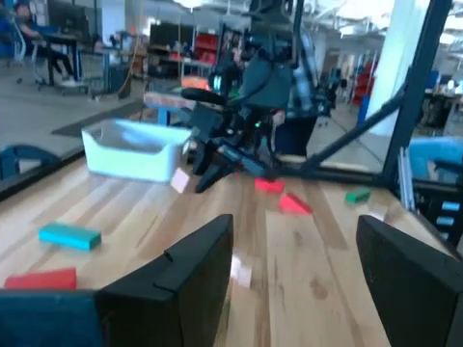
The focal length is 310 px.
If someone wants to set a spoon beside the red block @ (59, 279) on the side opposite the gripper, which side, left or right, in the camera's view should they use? left
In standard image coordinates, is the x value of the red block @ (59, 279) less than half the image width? yes
